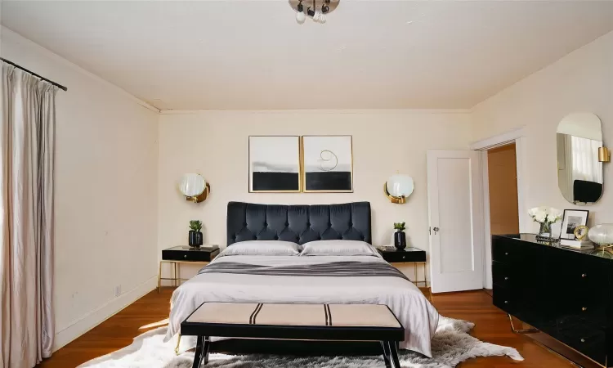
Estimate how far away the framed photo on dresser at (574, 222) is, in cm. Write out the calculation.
Edge pixels: (574, 209), (574, 239)
Actual size ≈ 25.9 cm
Apparent size = 239 − 209 = 30 px
Focal length ≈ 350 px
Depth = focal length × actual size ÷ apparent size = 350 × 25.9 ÷ 30 = 302.2 cm
